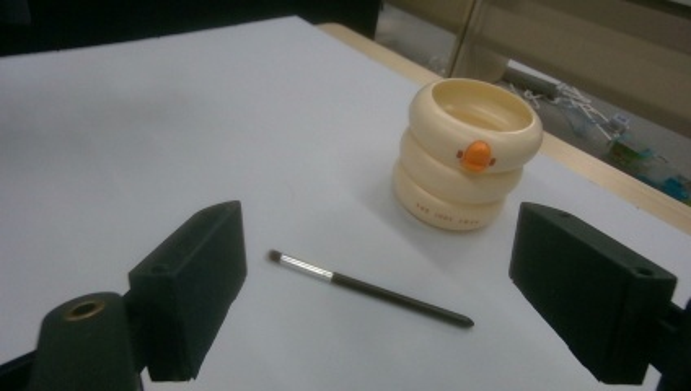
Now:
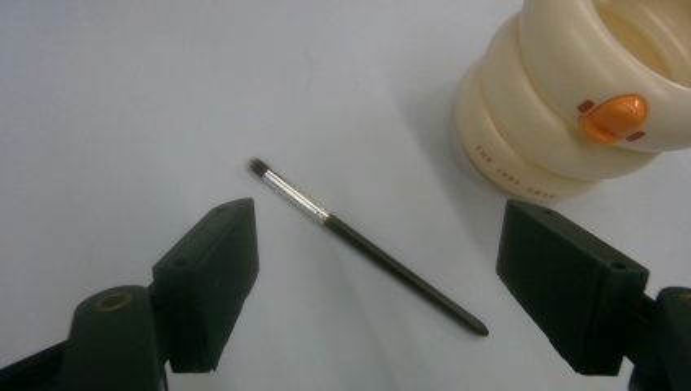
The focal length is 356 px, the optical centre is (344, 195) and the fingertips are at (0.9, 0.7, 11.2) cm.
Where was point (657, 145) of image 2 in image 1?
[512, 164]
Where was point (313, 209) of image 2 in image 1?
[321, 272]
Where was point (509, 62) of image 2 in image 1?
[414, 148]
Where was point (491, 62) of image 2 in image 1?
[405, 154]
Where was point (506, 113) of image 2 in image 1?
[423, 177]
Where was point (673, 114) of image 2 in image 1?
[504, 145]
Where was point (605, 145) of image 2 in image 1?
[484, 174]
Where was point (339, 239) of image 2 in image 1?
[345, 288]
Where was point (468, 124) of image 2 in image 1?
[405, 194]
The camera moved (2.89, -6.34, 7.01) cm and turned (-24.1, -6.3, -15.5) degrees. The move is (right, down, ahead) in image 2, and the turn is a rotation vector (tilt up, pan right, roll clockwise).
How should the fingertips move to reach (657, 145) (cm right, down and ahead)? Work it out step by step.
Match in image 1: (512, 164)
Lens distortion: small
With the camera's turn undone = (512, 164) rotated by (24.1, 6.3, 15.5) degrees = (610, 56)
Parallax in y = 56 - 145 = -89 px
Pixels from centre = 56 - 195 = -139 px
Depth = (focal length * move down - pixels from centre * move ahead) / parallax = (356 * (-6.34) - (-139) * 7.01) / (-89) = (-2257.04 - (-974.39)) / (-89) = -1282.65 / (-89) = 14.4 cm
Right of the camera ~ 12.8 cm
Down from the camera ~ -2.0 cm
Offset = (right, down, depth) - fingertips = (12.8, -2.0, 14.4) - (0.9, 0.7, 11.2) = (11.9, -2.7, 3.2) cm
Between the fingers? no
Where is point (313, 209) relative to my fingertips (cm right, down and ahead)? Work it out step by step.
Match in image 1: (321, 272)
Lens distortion: small
With the camera's turn undone = (321, 272) rotated by (24.1, 6.3, 15.5) degrees = (361, 118)
Parallax in y = 118 - 209 = -91 px
Pixels from centre = 118 - 195 = -77 px
Depth = (focal length * move down - pixels from centre * move ahead) / parallax = (356 * (-6.34) - (-77) * 7.01) / (-91) = (-2257.04 - (-539.77)) / (-91) = -1717.27 / (-91) = 18.9 cm
Right of the camera = (x - centre x) * depth / focal length = (313 - 344) * 18.9 / 356 = -1.6 cm
Down from the camera = (y - centre y) * depth / focal length = (209 - 195) * 18.9 / 356 = 0.7 cm
Offset = (right, down, depth) - fingertips = (-1.6, 0.7, 18.9) - (0.9, 0.7, 11.2) = (-2.5, 0.0, 7.7) cm
Between the fingers? no
